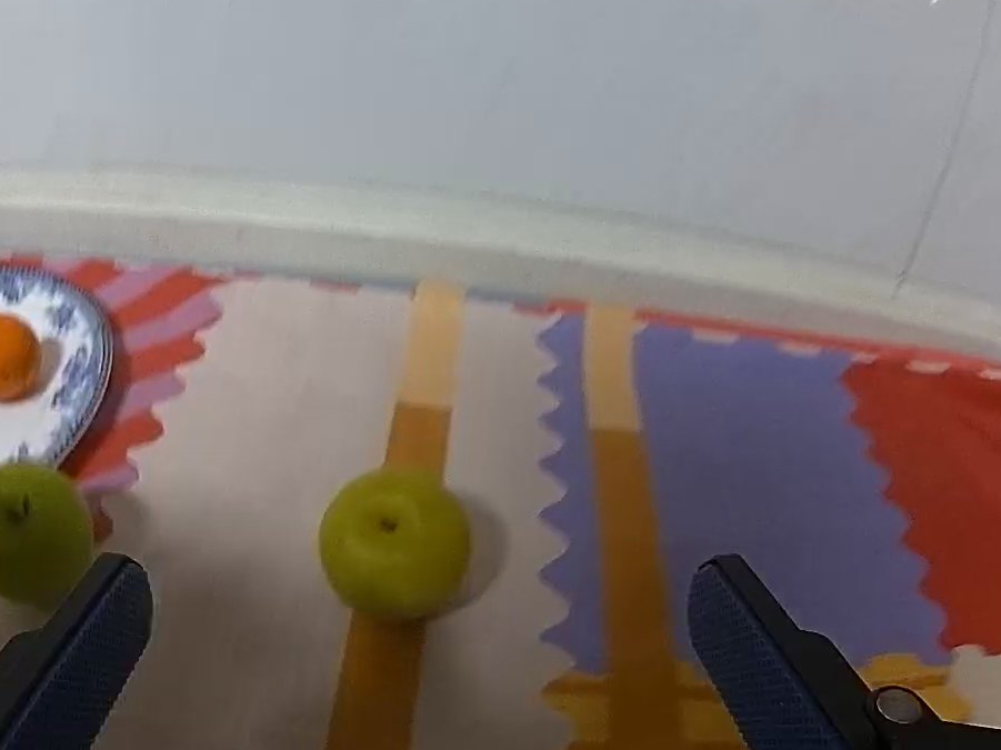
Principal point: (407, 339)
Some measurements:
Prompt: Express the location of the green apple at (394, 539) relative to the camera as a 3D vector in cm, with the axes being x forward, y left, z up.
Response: 19.6, 0.8, -5.3

